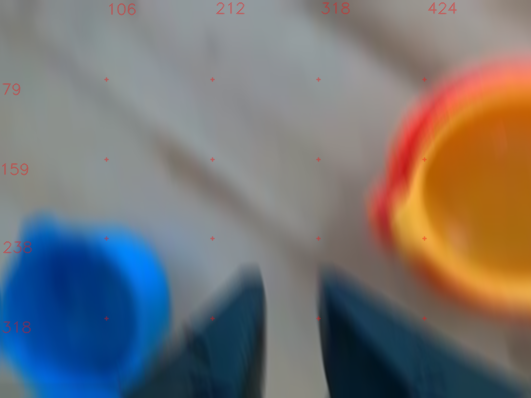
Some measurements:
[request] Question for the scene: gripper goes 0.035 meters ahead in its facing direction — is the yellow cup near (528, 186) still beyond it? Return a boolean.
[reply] true
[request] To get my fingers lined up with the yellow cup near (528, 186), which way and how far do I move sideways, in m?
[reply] 0.088 meters to the right
